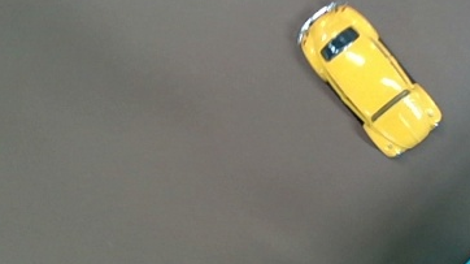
<question>What distance separates the yellow beetle car from the camera (cm)? Format: JSON</question>
<answer>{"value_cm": 31.3}</answer>
<question>What's the minimum gripper opening that fits around the yellow beetle car (cm)? Format: JSON</question>
<answer>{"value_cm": 4.3}</answer>
<question>How long does the yellow beetle car measure from end to end (cm)? Format: JSON</question>
<answer>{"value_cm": 11.0}</answer>
